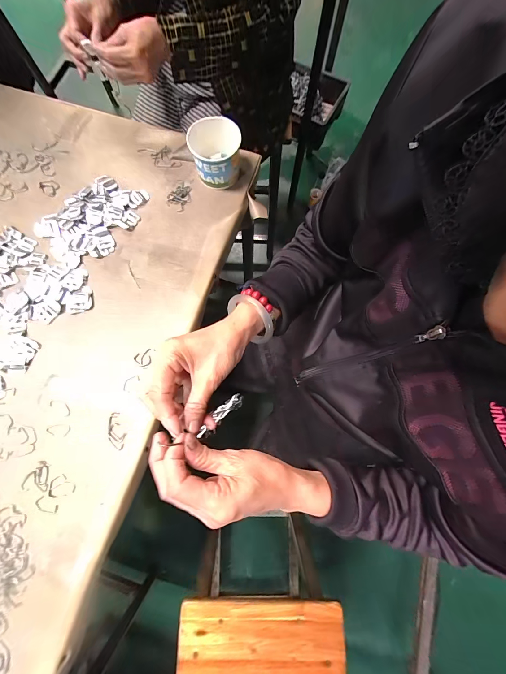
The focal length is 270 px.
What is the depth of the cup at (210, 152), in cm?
49.8
